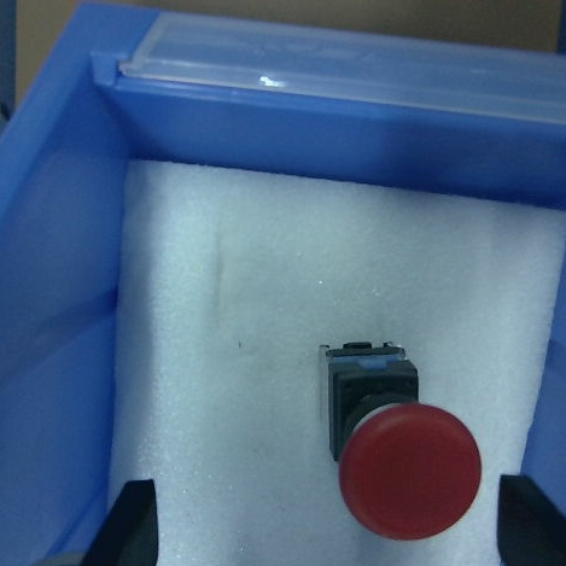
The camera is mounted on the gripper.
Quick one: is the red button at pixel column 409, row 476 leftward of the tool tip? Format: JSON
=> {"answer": false}
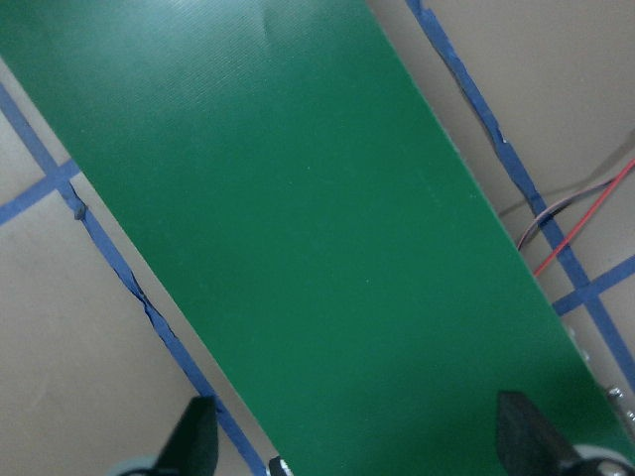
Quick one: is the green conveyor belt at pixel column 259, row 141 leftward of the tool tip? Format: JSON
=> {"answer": true}
